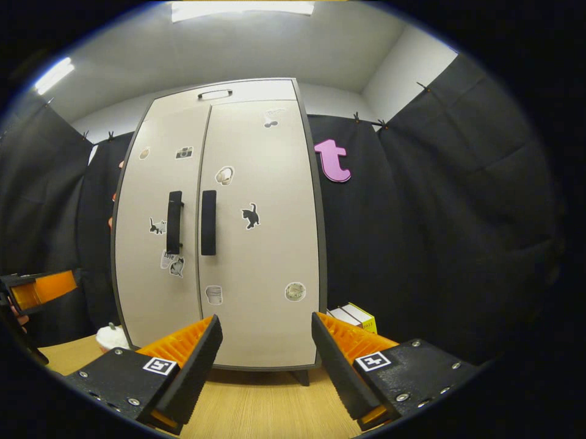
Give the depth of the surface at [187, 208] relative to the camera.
Approx. 0.386 m
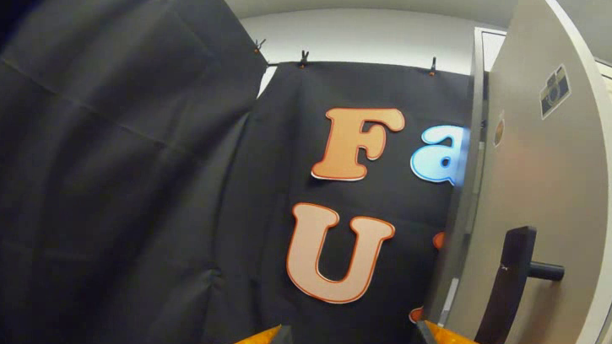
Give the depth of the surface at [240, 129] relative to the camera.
Approx. 1.032 m
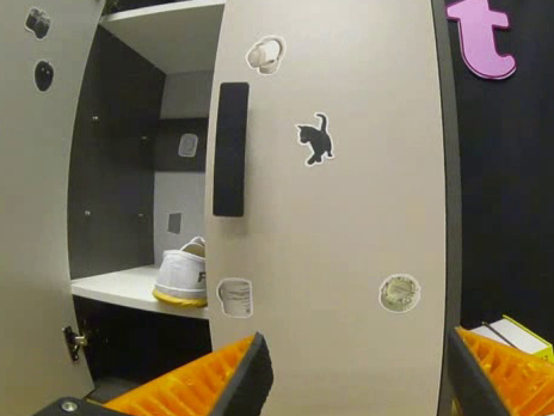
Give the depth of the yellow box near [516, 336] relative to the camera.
Approx. 0.459 m
